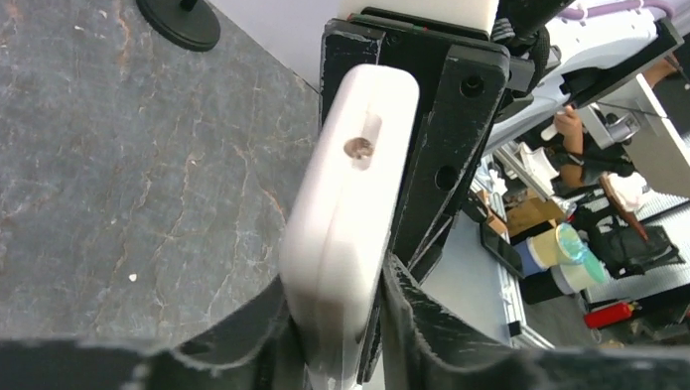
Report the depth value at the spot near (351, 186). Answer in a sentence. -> Measured from the camera, the spot near (351, 186) is 3.0 in away.
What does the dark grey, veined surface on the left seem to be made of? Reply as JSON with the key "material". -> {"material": "stone or a stone-look material"}
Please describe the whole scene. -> A tilted view shows a long, smooth white piece in front of a black mechanical part, with blurry dark gripper parts along the bottom edge. A grey veined surface fills the left side. On the right is a cluttered work area with tubs, a black bag, white equipment and part of a person.
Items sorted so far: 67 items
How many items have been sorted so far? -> So far, 67 items have been sorted.
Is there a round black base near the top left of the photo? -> Yes, there is.
